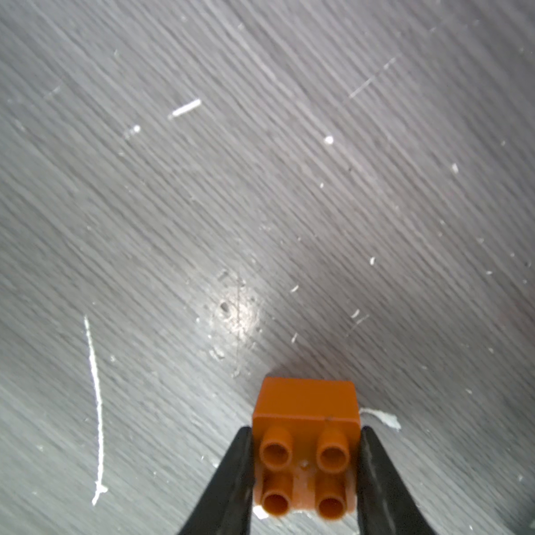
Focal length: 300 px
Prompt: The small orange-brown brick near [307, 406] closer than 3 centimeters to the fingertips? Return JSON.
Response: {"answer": true}

